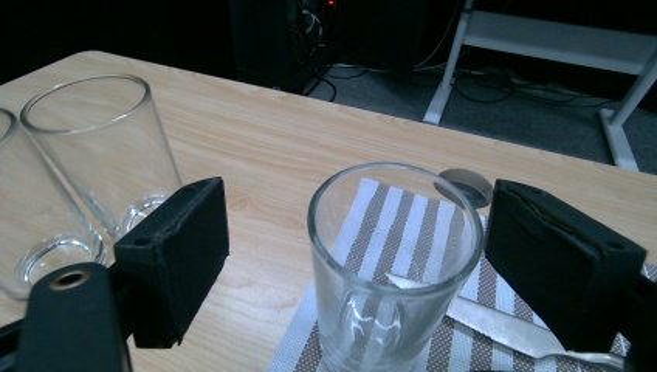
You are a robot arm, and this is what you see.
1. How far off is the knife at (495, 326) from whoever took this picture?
~0.20 metres
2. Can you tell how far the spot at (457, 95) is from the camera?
~1.67 metres
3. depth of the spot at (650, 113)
~1.58 metres
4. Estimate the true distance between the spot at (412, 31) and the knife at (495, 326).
~1.43 metres
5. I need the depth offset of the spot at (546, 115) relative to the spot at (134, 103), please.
~1.34 metres
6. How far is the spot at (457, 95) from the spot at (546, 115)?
~0.40 metres
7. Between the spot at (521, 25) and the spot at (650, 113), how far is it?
~0.81 metres
